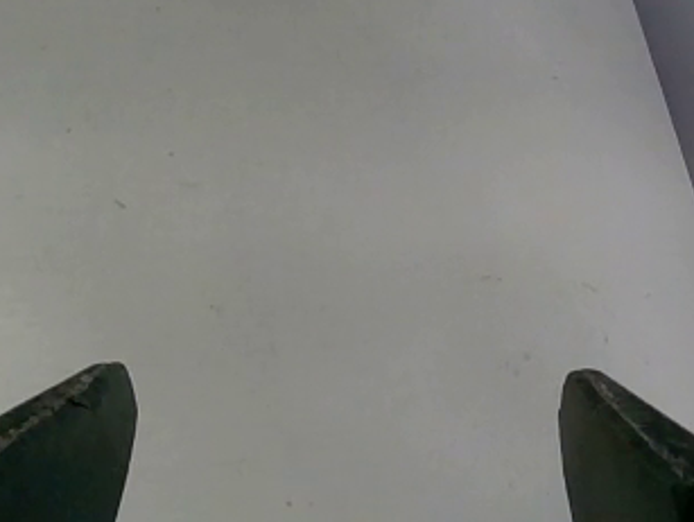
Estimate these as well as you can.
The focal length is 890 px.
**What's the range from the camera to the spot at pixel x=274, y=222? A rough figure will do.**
Approximately 41 centimetres.

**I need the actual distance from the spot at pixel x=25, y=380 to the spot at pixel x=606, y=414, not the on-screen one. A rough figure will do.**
Approximately 24 centimetres.

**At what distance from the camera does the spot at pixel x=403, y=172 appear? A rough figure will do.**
Approximately 49 centimetres.

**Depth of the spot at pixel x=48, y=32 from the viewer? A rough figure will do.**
Approximately 35 centimetres.

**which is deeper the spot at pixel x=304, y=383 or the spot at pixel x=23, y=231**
The spot at pixel x=304, y=383.

